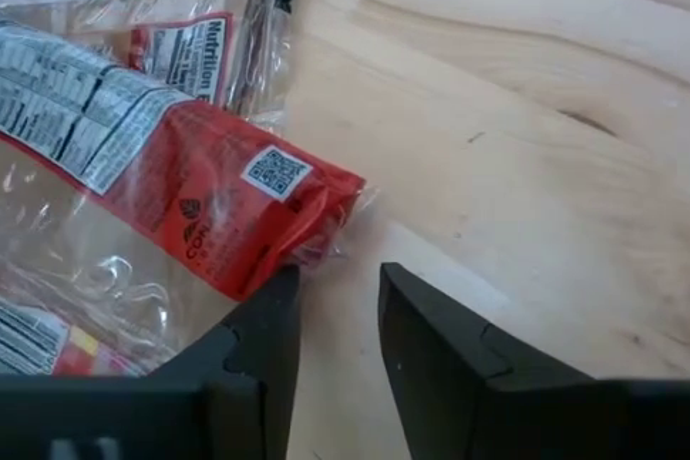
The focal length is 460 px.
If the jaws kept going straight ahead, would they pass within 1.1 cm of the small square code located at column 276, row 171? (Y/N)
N
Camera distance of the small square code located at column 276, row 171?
Depth: 11.7 cm.
